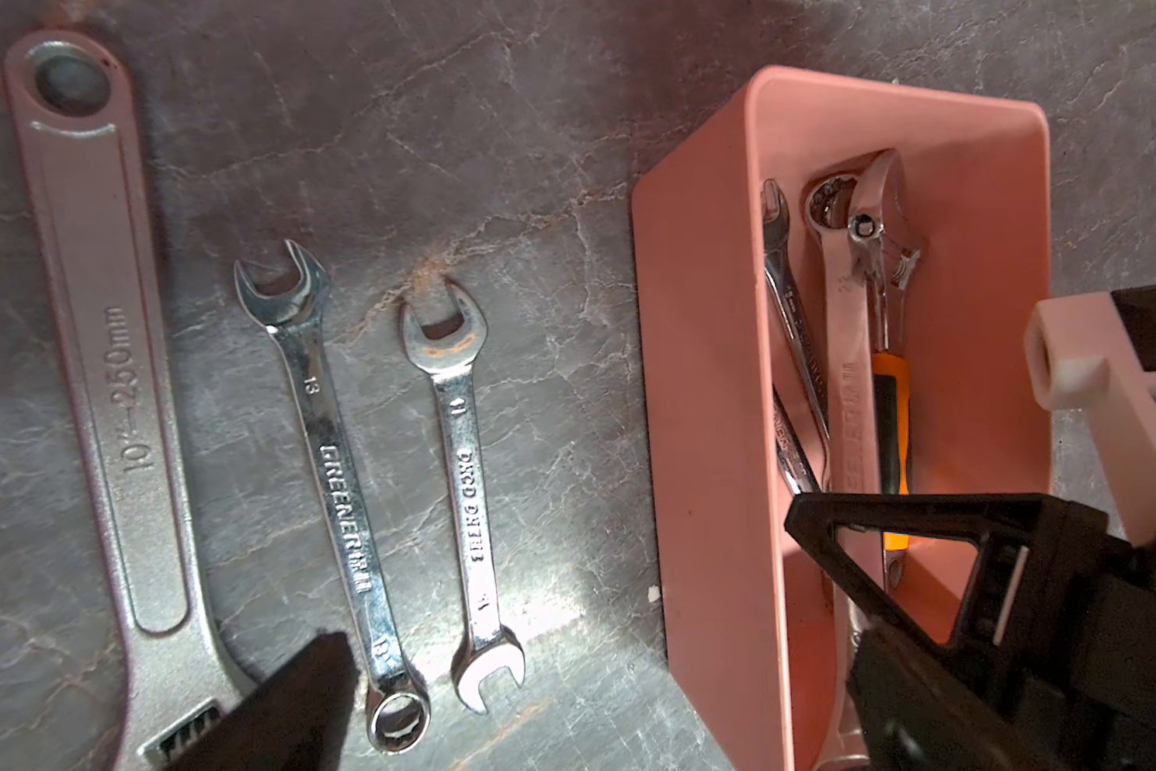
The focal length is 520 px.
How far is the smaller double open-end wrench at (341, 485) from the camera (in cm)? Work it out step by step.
True size ≈ 15.4 cm
Edges: (285, 292), (417, 740)
Size in the image = √((417 − 285)² + (740 − 292)²) = 467 px
Depth = focal length × true size ÷ size in the image = 520 × 15.4 ÷ 467 = 17.1 cm
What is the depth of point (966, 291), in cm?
24.2
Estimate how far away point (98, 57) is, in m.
0.14
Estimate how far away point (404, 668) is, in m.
0.19
